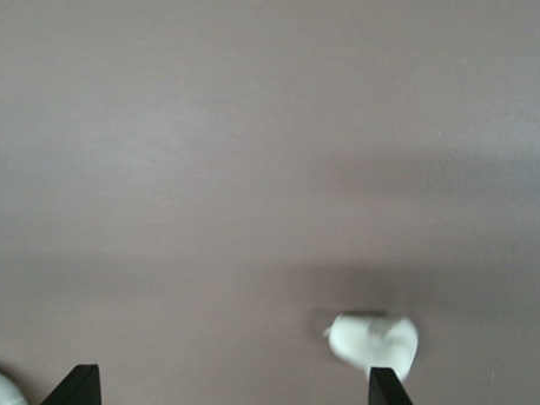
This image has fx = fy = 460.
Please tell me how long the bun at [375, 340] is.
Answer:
6.9 cm
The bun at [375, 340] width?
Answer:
4.4 cm
